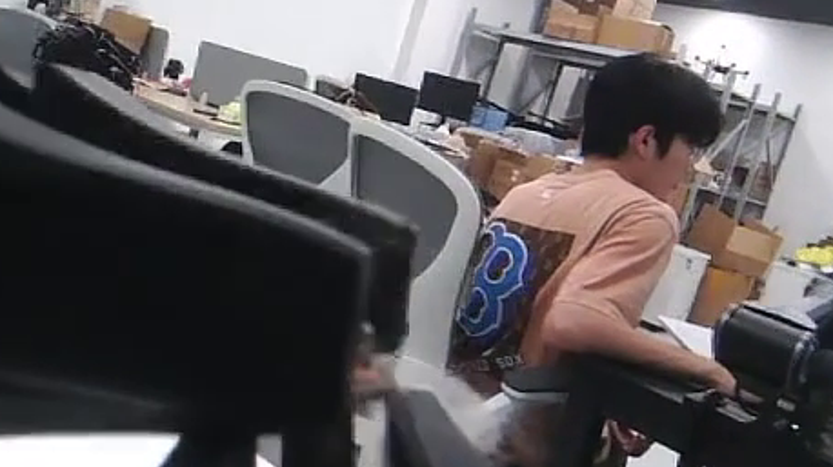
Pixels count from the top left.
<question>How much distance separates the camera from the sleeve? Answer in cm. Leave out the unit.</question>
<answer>153</answer>
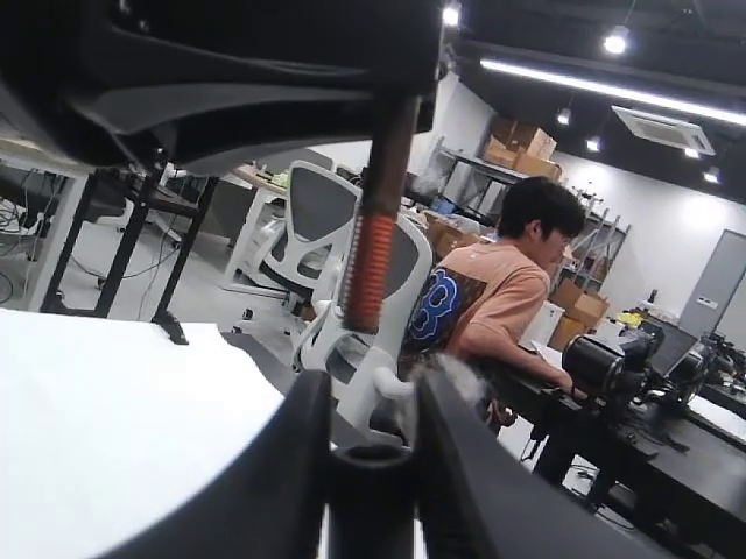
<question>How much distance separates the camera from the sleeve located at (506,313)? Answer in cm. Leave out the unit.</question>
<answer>157</answer>
